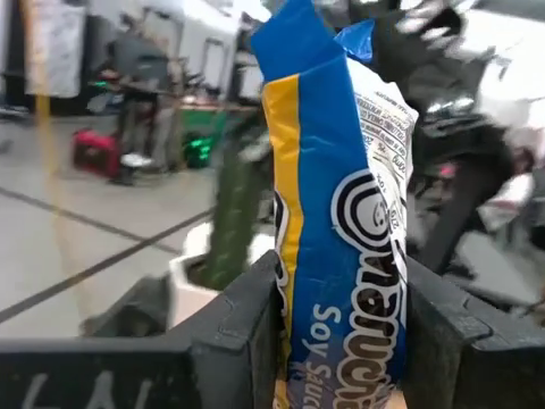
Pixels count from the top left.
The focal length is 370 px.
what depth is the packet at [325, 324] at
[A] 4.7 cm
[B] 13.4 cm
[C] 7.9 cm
[C]
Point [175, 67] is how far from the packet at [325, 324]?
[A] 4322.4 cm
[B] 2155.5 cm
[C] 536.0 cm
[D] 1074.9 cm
[C]
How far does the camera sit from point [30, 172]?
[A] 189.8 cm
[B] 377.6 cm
[B]
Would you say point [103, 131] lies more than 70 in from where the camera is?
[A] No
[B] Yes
[B]
